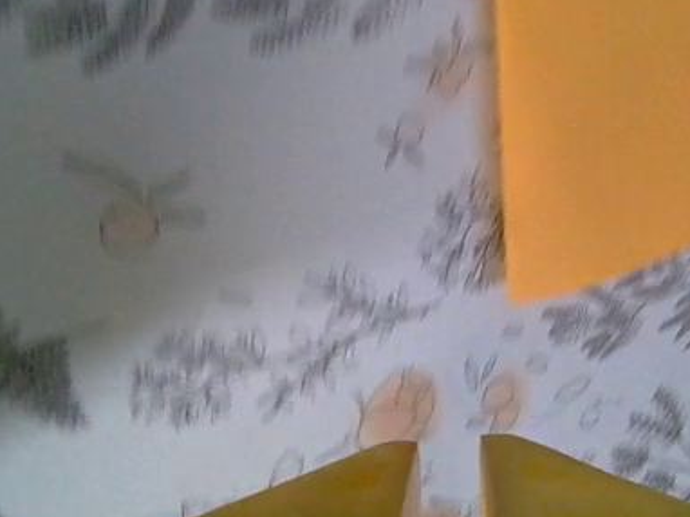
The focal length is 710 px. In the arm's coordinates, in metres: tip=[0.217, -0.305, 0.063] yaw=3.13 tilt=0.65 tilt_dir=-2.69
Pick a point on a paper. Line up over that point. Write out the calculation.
Paper: pixel (631, 35)
Spot straight below the gripper: (309, 364)
Gap right in the image ≈ 0.079 m
Gap up in the image ≈ 0.062 m
Image right, in the arm's axes = (cos(yaw), sin(yaw)) = (cos(3.13), sin(3.13)) = (-1.000, 0.012)
Image up, in the arm's axes = (-sin(yaw), cos(yaw)) = (-0.012, -1.000)
Move = gap right * image right + gap up * image up = 0.079 * (-1.000, 0.012) + 0.062 * (-0.012, -1.000) = (-0.080, -0.061) m
New position = tip + move = (0.217, -0.305) + (-0.080, -0.061) = (0.137, -0.366) m
Length of the move = sqrt((-0.080)^2 + (-0.061)^2) = 0.101 m
Lined up to begin with (within 0.02 m)? 0.101 >= 0.02, so no
